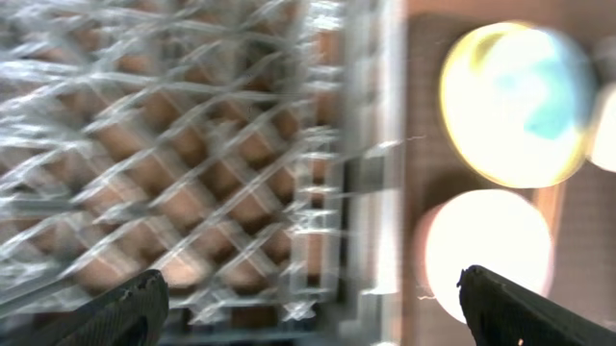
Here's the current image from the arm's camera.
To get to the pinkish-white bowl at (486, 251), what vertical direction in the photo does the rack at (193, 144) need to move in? down
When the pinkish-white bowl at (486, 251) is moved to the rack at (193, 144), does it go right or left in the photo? left
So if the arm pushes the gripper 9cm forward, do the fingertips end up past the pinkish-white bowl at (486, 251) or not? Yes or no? No.
